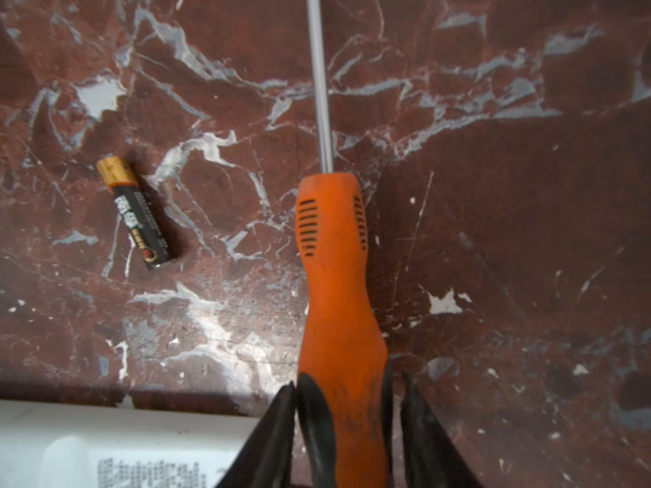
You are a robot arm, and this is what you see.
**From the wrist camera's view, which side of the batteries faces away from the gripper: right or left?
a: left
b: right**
a

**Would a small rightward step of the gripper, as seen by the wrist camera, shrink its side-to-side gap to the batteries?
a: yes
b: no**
b

